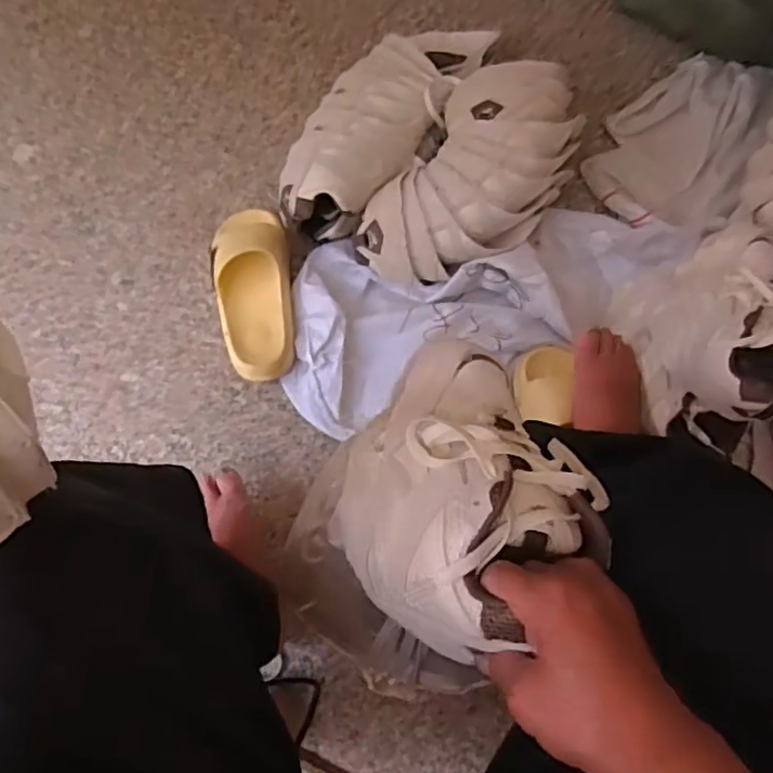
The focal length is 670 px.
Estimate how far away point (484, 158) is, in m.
0.82
